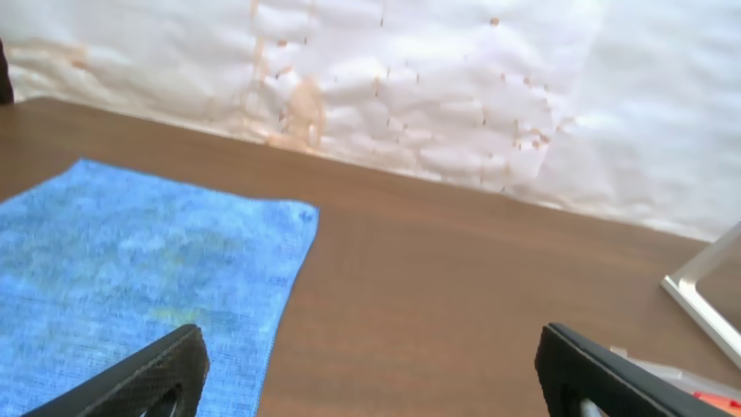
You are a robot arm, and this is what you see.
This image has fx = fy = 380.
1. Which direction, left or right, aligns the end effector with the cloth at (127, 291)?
left
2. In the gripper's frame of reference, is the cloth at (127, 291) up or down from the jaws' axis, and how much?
down by 12.1 cm
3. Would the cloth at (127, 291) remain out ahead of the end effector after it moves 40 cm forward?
no
